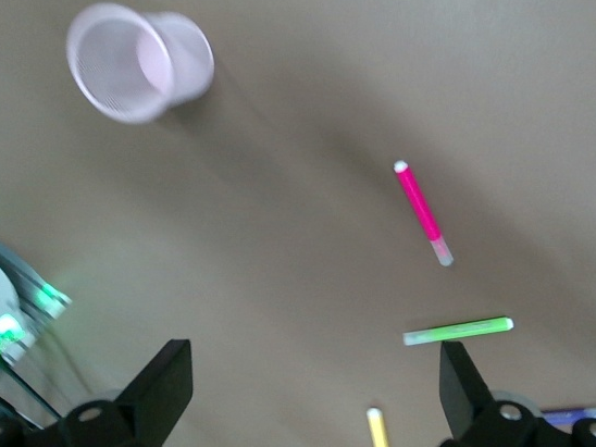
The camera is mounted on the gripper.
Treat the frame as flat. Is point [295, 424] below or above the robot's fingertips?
below
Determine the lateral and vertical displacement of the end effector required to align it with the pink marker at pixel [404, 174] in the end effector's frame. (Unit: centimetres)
7.2 cm to the right, then 5.5 cm up
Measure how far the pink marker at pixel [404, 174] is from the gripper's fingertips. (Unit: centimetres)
about 29.5 cm
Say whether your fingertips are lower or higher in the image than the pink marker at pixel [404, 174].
lower
